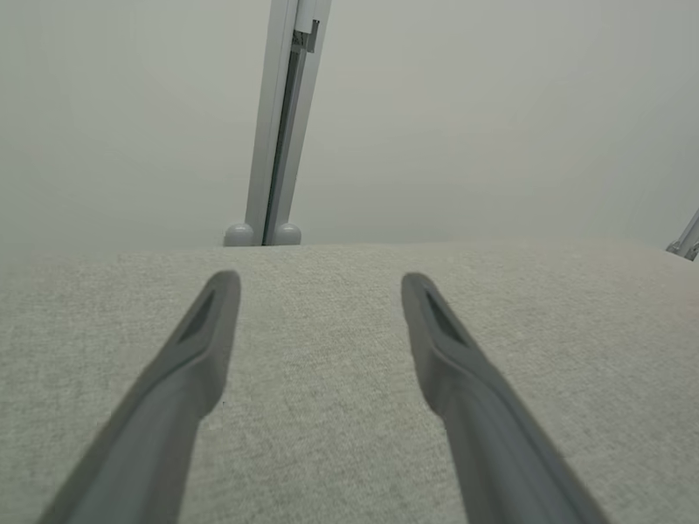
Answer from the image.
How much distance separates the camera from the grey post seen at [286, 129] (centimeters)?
That's 54.9cm.
